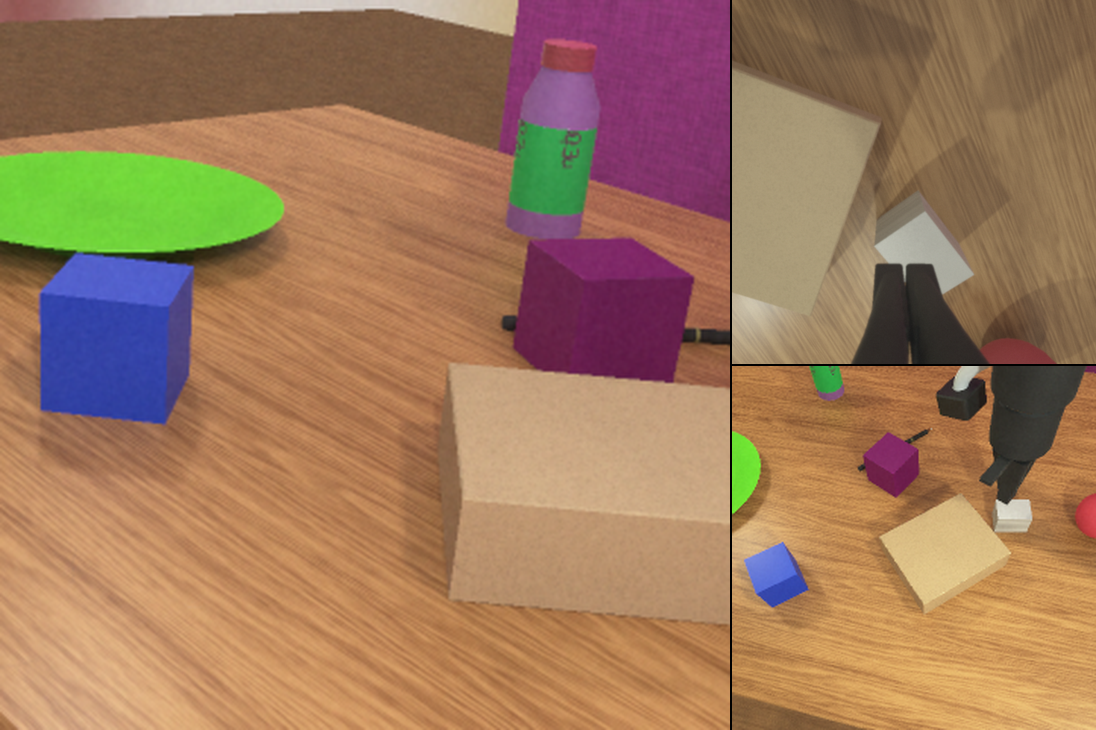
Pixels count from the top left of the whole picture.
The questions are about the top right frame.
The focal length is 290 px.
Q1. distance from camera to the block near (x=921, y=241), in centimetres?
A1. ~14.0 cm

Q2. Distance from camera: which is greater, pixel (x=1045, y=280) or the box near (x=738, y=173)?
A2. pixel (x=1045, y=280)

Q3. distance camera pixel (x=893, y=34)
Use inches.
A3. ~5.6 in

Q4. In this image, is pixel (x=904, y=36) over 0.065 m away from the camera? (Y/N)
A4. Y

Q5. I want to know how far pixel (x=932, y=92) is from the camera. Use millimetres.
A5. ~152 mm

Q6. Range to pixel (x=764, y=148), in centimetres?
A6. ~11.7 cm

